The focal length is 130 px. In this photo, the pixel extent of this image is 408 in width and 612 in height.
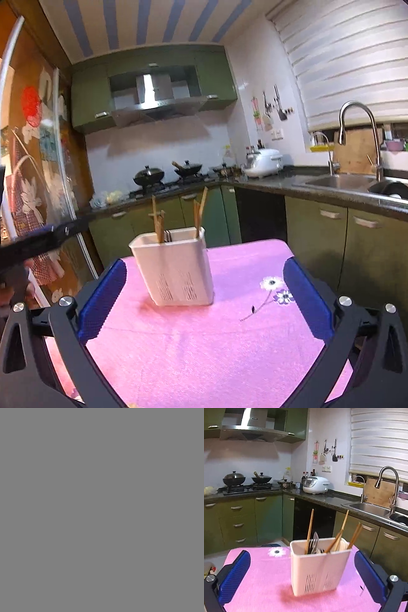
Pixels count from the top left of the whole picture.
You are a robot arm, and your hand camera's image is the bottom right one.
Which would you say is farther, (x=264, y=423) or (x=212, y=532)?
(x=264, y=423)

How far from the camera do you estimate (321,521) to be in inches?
47.40

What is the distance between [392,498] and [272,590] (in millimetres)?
1276

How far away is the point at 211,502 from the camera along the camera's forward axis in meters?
1.10

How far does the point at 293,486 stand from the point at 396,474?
1.59 meters

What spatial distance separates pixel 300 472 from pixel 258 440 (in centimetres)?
92.1

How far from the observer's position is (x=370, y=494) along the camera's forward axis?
1284 millimetres

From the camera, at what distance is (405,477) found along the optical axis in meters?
1.02

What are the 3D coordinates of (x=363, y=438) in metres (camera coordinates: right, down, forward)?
(0.741, -0.926, 1.305)

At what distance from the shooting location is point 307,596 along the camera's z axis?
0.29 m

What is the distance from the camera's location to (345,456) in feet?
4.94

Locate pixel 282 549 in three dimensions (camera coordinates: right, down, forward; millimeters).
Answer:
(-100, 172, 518)

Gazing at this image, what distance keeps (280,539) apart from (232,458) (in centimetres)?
148.5

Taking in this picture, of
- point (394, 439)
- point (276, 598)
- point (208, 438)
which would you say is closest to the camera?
point (276, 598)

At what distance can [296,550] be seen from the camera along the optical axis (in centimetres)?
30.0

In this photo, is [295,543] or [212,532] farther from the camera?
[212,532]

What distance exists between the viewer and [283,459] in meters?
2.15
